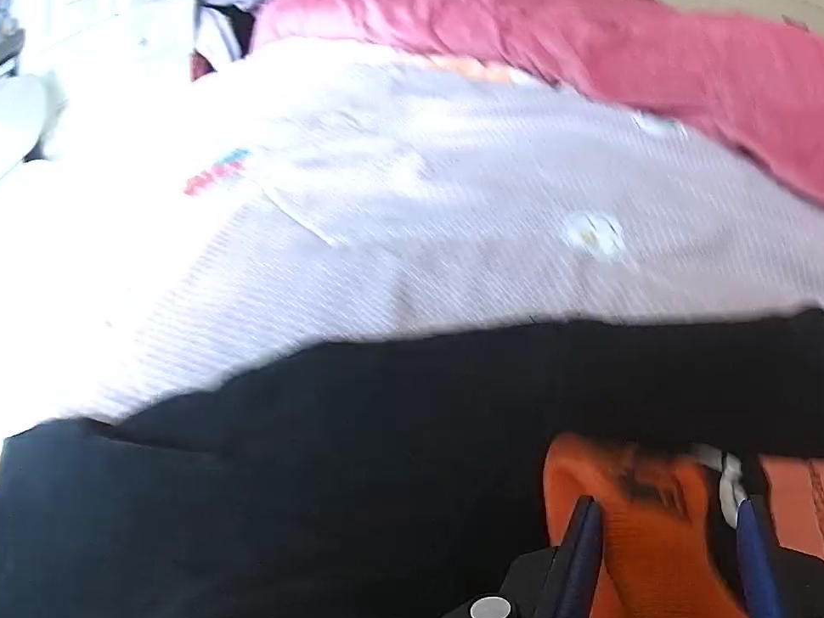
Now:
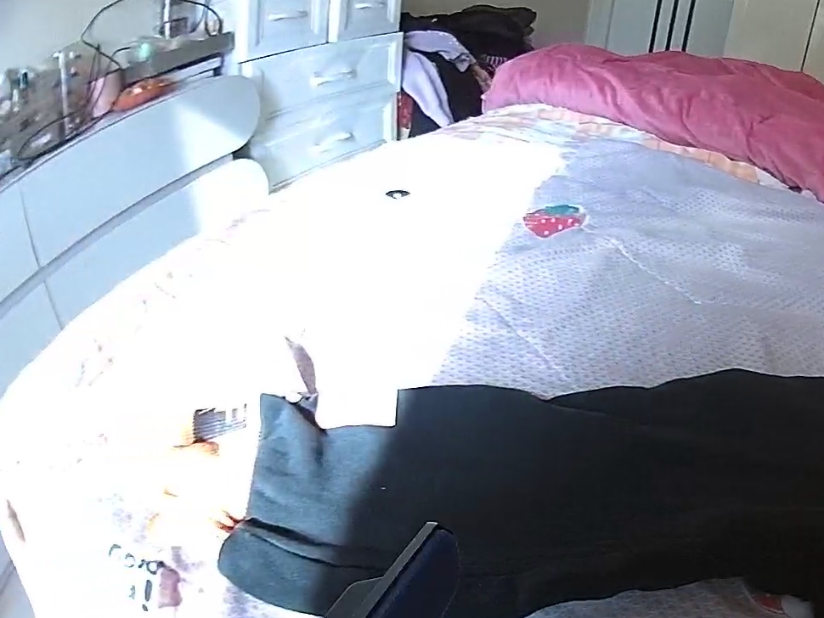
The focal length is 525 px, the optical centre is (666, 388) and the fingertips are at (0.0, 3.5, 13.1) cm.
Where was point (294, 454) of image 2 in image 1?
out of view
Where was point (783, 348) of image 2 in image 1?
[432, 289]
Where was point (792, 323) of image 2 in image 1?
[460, 251]
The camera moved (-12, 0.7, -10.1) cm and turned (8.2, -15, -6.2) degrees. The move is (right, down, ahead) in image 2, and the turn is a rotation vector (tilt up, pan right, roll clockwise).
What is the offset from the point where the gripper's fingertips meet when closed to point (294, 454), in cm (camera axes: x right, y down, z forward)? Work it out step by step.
In image 1: out of view, so can't triangulate
Estimated depth ≈ 18.6 cm
Right of the camera ≈ -16.3 cm
Down from the camera ≈ 2.9 cm
From the fingertips = (right, down, depth) - fingertips = (-16.3, 2.9, 18.6) - (0.0, 3.5, 13.1) = (-16.3, -0.6, 5.5) cm
Between the fingers? no
